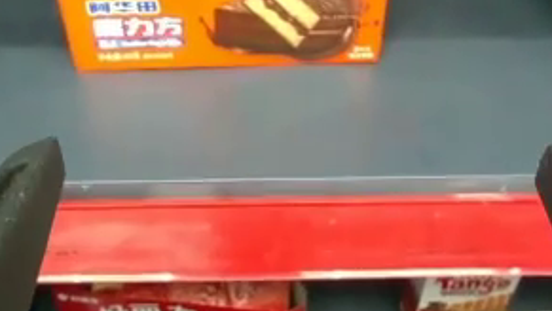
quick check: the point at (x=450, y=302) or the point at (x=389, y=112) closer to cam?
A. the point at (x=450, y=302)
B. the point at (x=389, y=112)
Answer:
B.
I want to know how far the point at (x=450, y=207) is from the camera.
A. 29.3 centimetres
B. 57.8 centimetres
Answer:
A.
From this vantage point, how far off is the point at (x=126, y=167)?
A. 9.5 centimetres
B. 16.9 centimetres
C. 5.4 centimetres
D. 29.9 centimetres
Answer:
D.
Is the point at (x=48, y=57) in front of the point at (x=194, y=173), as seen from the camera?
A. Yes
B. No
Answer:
B.
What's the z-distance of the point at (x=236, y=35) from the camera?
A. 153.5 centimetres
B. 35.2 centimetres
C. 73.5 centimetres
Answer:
B.
